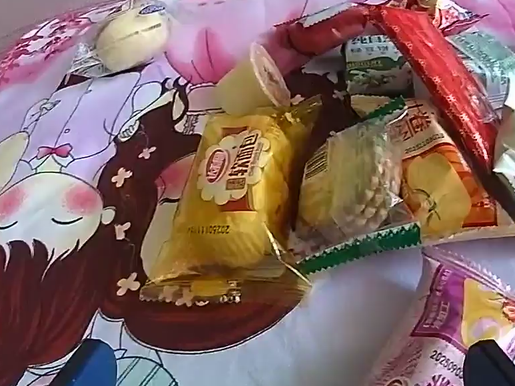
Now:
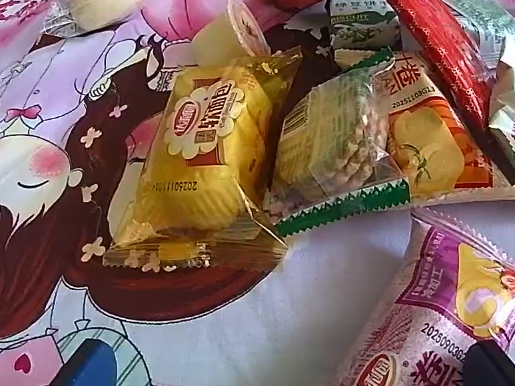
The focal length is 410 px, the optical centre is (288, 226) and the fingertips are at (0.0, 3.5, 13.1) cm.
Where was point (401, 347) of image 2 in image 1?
[413, 372]
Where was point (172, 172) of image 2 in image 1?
[206, 216]
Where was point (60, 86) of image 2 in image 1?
[89, 126]
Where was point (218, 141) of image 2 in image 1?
[247, 189]
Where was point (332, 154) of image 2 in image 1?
[351, 200]
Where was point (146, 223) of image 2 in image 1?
[179, 261]
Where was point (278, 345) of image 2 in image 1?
[302, 372]
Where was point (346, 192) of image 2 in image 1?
[364, 234]
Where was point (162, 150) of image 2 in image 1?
[195, 195]
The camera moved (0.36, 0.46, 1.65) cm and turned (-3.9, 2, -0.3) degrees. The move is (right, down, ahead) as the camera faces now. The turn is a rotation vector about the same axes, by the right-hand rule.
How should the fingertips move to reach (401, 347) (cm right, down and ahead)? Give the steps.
Match in image 1: (413, 372)
Lens distortion: too large to triangulate
Depth by eye: about 11.2 cm
Right of the camera: about 3.3 cm
Down from the camera: about 3.5 cm
Offset = (right, down, depth) - fingertips = (3.3, 3.5, 11.2) - (0.0, 3.5, 13.1) = (3.3, 0.0, -1.9) cm
Would closing now pinch that exact spot? maybe
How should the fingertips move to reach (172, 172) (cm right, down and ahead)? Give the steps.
Match in image 1: (206, 216)
Lens distortion: too large to triangulate
Depth by eye: about 14.9 cm
Right of the camera: about -4.3 cm
Down from the camera: about -2.1 cm
Offset = (right, down, depth) - fingertips = (-4.3, -2.1, 14.9) - (0.0, 3.5, 13.1) = (-4.3, -5.6, 1.8) cm
Would closing now pinch that exact spot? no
